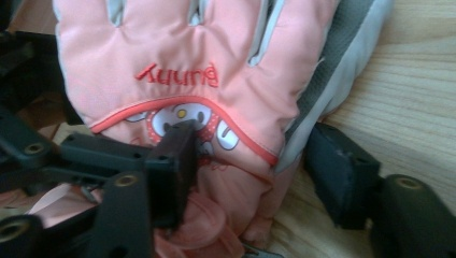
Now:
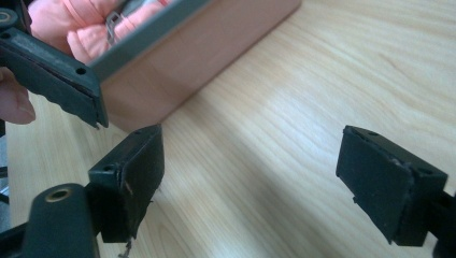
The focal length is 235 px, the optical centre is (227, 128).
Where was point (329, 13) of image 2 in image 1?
out of view
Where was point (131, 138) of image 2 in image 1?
on the gripper
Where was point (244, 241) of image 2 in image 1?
hidden
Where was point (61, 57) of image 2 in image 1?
moved
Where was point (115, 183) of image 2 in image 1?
on the gripper
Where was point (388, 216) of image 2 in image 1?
on the gripper
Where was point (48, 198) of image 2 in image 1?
on the gripper
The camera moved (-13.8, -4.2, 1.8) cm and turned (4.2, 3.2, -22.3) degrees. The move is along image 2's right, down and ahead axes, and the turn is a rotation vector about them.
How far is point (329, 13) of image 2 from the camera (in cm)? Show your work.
Match in image 1: out of view, so can't triangulate
Depth by eye: about 23.9 cm
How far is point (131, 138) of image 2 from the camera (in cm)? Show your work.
Match in image 1: it moves with the camera, so can't triangulate
Depth by eye: about 8.6 cm
